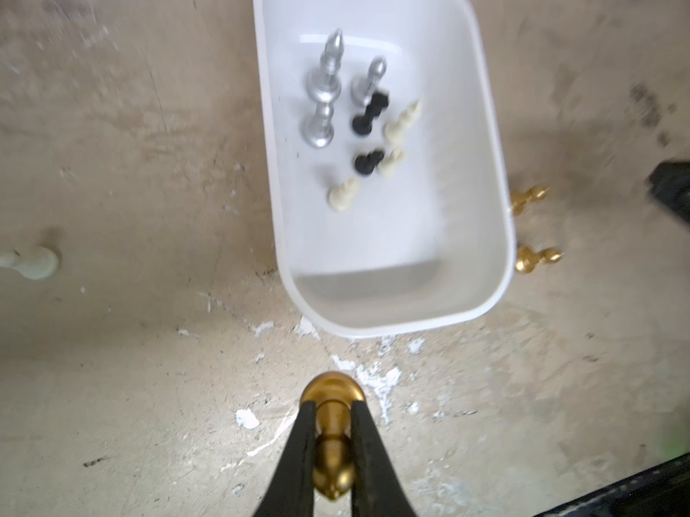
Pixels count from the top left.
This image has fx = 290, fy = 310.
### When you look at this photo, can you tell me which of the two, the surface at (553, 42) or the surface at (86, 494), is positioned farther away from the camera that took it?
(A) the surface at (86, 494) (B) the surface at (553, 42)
B

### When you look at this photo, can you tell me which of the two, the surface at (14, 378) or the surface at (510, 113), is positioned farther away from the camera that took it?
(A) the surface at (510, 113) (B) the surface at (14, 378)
A

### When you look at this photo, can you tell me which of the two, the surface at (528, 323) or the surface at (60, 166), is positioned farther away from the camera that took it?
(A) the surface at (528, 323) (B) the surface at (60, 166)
A

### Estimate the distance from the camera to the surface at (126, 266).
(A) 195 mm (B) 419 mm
A

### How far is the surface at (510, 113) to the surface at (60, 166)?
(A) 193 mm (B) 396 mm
B

